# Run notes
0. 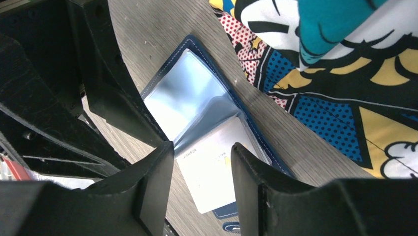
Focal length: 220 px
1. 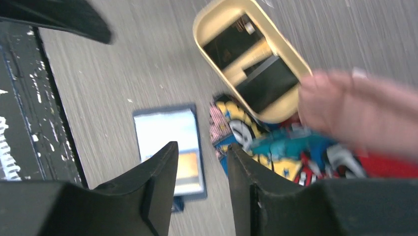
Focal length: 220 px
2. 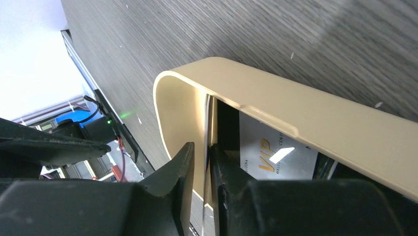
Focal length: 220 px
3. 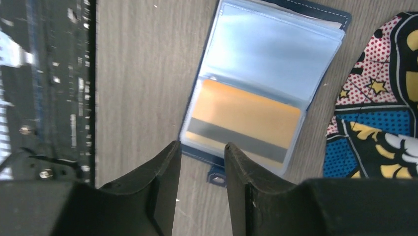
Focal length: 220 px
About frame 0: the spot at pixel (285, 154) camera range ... 0.17 m
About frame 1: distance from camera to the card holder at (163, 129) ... 0.34 m
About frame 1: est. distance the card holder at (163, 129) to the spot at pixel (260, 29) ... 0.22 m
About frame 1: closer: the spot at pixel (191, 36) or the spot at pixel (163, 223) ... the spot at pixel (163, 223)
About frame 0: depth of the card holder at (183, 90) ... 0.19 m
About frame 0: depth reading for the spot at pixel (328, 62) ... 0.13 m
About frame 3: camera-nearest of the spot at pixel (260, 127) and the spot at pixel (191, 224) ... the spot at pixel (260, 127)
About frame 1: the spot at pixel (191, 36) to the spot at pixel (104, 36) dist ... 0.22 m
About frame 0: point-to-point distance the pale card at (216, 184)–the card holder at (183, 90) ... 0.09 m
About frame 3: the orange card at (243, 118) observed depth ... 0.18 m
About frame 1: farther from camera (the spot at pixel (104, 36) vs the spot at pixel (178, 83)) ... the spot at pixel (178, 83)
